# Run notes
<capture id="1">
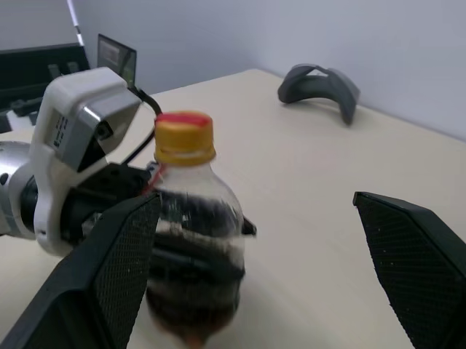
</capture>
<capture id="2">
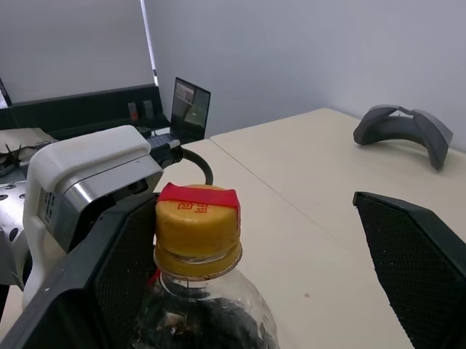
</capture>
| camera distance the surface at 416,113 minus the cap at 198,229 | 41.9 cm |
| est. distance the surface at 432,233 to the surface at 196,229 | 6.1 cm |
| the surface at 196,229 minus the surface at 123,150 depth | -3.0 cm |
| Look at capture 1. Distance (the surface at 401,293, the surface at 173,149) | 10.7 cm |
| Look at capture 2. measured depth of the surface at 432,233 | 6.7 cm |
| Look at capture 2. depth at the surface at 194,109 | 91.0 cm |
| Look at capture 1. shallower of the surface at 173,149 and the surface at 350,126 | the surface at 173,149 |
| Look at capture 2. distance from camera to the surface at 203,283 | 9.4 cm |
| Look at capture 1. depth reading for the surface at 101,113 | 13.6 cm |
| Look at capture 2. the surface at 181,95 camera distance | 95.2 cm |
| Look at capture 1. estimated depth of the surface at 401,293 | 7.6 cm |
